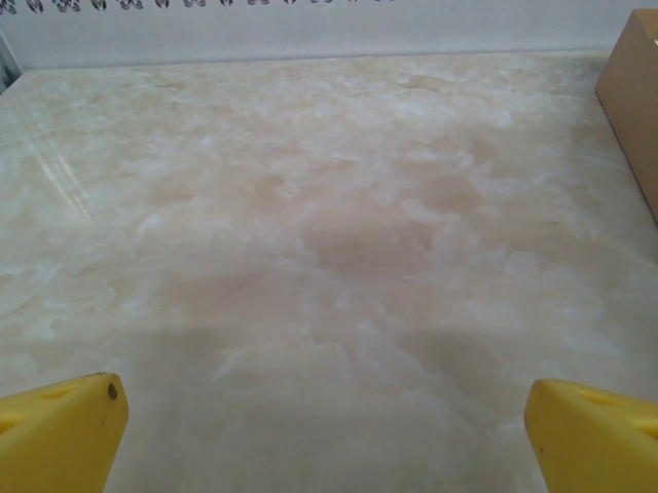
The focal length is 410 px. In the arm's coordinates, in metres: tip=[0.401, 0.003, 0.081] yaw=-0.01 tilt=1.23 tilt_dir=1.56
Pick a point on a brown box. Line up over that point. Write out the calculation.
Brown box: at (627, 86)
Spot straight below the gripper: (324, 480)
Offset right in the image: about 0.207 m
Offset up in the image: about 0.235 m
Image right, in the arm's axes = (cos(yaw), sin(yaw)) = (cos(-0.01), sin(-0.01)) = (1.000, -0.010)
Image up, in the arm's axes = (-sin(yaw), cos(yaw)) = (0.010, 1.000)
Move = offset right * image right + offset up * image up = 0.207 * (1.000, -0.010) + 0.235 * (0.010, 1.000) = (0.209, 0.233) m
New position = tip + move = (0.401, 0.003) + (0.209, 0.233) = (0.610, 0.236) m
Length of the move = sqrt(0.209^2 + 0.233^2) = 0.313 m
Already lined up (within 0.02 m)? 0.313 >= 0.02, so no
